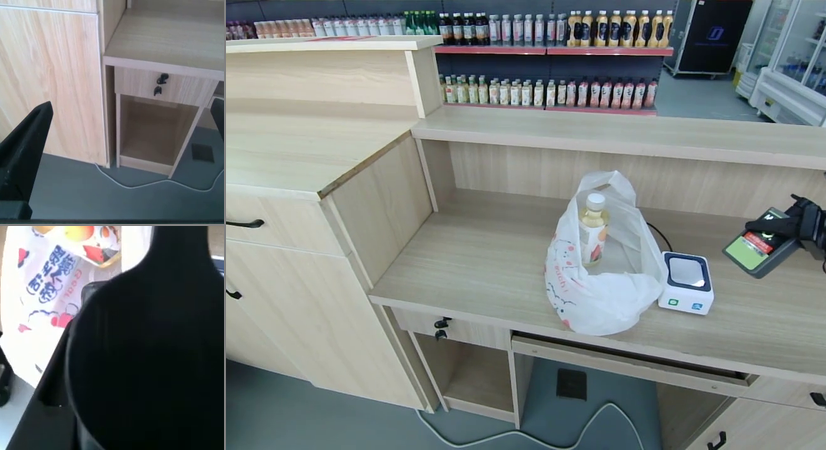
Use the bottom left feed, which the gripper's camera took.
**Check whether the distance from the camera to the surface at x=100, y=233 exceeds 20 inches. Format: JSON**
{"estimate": false}

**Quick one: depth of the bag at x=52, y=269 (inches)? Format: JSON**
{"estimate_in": 18.9}

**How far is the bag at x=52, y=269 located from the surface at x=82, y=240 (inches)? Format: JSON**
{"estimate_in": 4.9}

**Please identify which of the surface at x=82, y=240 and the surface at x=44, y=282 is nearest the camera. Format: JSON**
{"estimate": "surface at x=82, y=240"}

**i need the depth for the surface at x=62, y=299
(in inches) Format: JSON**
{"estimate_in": 19.1}

